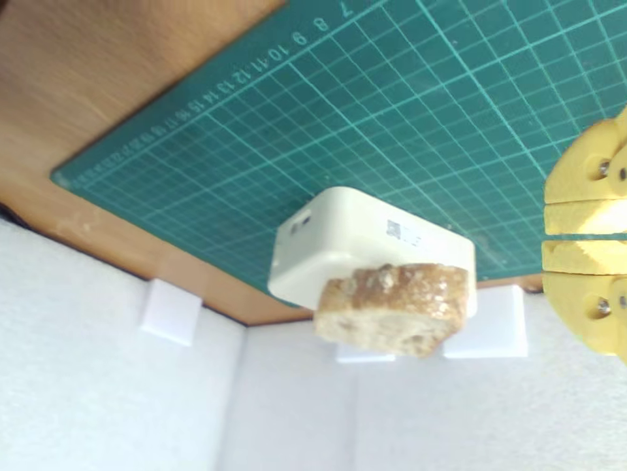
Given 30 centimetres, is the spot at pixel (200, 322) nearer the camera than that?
Nope
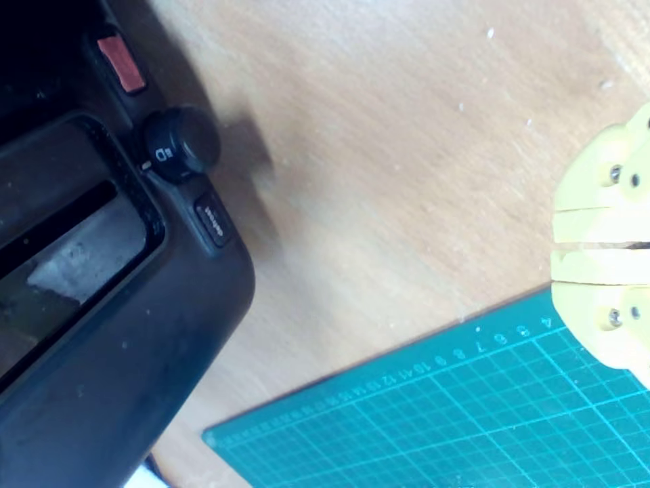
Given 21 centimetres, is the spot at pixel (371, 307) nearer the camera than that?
Nope
